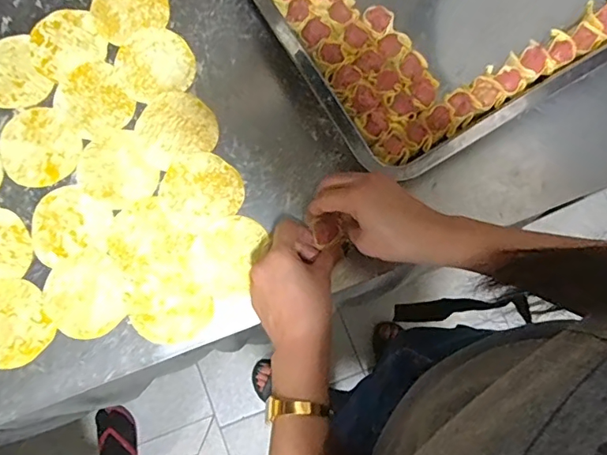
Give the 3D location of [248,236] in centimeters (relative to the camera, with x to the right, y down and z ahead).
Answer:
(-5.6, 1.0, 49.1)

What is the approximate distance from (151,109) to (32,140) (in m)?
0.127

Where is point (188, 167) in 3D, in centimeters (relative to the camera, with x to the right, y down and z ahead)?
(-11.9, -6.1, 50.4)

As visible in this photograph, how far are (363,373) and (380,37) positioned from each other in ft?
3.034

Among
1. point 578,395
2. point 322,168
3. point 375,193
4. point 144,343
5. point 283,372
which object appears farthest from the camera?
point 322,168

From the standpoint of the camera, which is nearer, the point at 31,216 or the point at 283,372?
the point at 283,372

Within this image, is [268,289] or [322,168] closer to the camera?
[268,289]

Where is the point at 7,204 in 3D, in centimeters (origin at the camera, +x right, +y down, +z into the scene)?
(-30.0, -2.3, 48.4)

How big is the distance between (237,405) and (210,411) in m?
0.069

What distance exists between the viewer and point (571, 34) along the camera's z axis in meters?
0.529

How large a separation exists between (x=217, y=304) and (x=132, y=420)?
2.846 ft

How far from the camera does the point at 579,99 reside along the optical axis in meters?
0.545

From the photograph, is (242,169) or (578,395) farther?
(242,169)

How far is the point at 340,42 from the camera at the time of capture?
1.668 ft

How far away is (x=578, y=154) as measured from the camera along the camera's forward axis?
1.762ft

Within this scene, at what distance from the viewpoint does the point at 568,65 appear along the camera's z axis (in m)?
0.520

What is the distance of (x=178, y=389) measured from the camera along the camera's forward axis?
47.12 inches

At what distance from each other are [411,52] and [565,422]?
41.4 cm

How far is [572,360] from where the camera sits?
199 millimetres

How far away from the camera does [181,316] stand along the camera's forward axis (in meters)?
0.474

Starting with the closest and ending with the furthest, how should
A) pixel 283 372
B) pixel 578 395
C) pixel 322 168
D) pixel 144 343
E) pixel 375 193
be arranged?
pixel 578 395 → pixel 283 372 → pixel 375 193 → pixel 144 343 → pixel 322 168

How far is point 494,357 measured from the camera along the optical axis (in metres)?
0.326

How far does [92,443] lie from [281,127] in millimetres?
1029
